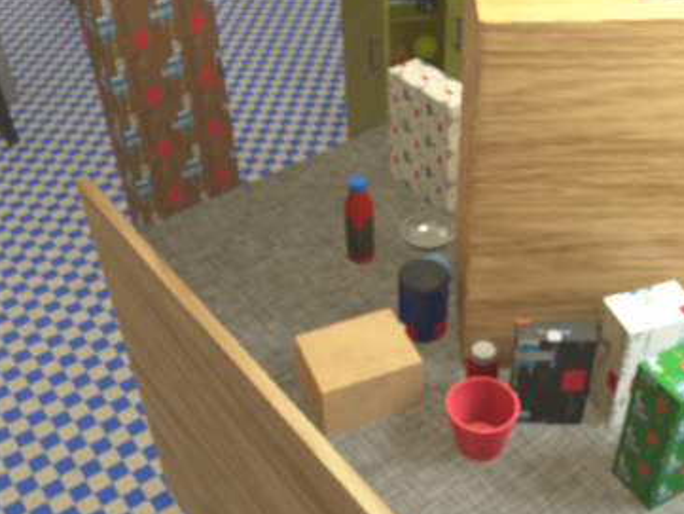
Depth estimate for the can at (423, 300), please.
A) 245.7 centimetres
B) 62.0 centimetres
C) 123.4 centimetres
C) 123.4 centimetres

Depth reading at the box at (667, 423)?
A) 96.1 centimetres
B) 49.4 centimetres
A) 96.1 centimetres

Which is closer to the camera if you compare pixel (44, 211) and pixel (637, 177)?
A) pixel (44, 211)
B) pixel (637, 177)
B) pixel (637, 177)

